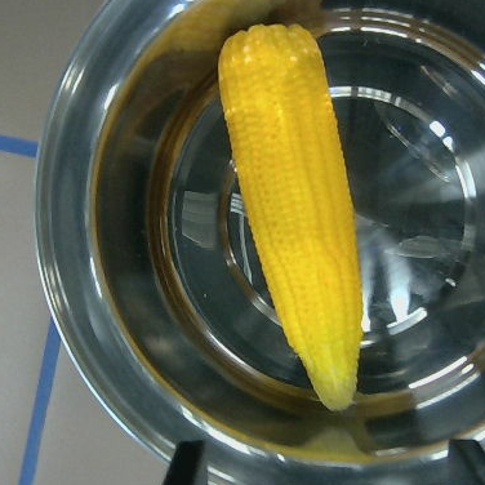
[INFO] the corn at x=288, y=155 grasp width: 0.047m
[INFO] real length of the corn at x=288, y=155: 0.171m
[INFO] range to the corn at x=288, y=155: 0.255m
